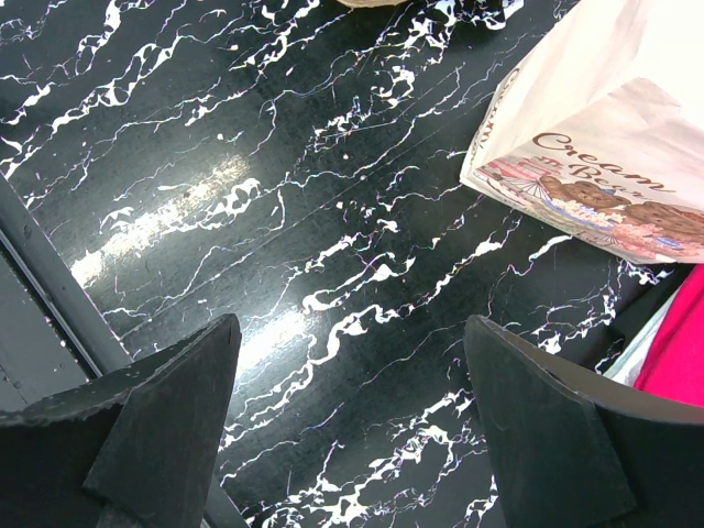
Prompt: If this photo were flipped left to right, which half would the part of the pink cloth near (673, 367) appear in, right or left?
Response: Left

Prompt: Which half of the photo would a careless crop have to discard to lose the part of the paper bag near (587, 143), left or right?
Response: Right

